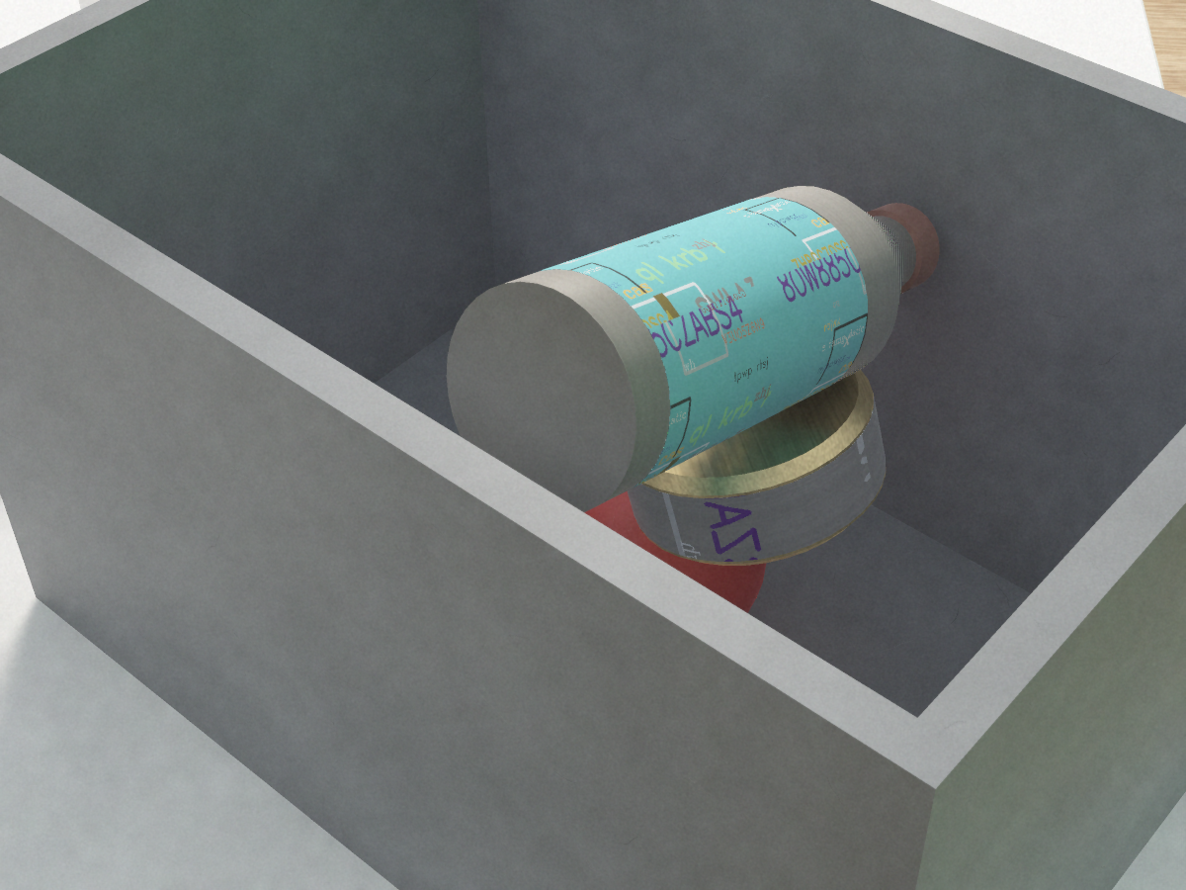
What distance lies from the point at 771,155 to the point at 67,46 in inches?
9.70

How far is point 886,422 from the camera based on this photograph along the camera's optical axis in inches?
26.84

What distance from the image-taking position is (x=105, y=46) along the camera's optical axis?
578 millimetres

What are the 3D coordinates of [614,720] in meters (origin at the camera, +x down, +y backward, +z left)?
(0.066, -0.427, -0.005)

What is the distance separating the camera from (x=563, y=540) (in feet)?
1.325

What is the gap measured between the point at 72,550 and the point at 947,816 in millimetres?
367

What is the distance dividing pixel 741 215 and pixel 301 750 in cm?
22.6

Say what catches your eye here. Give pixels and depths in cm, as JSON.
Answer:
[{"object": "bottle", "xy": [680, 337], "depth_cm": 46.0}]

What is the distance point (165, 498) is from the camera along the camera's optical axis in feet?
1.784

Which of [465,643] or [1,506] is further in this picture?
[1,506]

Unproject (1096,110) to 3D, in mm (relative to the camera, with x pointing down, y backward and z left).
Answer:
(-102, -541, -153)

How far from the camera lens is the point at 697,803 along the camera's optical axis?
0.422 meters

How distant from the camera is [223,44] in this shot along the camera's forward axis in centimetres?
61.7

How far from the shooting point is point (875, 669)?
2.141 ft

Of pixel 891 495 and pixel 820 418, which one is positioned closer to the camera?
pixel 820 418

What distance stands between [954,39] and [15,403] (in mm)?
327

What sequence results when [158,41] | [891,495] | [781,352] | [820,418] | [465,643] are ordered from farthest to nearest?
[891,495] → [158,41] → [820,418] → [781,352] → [465,643]

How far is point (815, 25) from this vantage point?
59.8cm
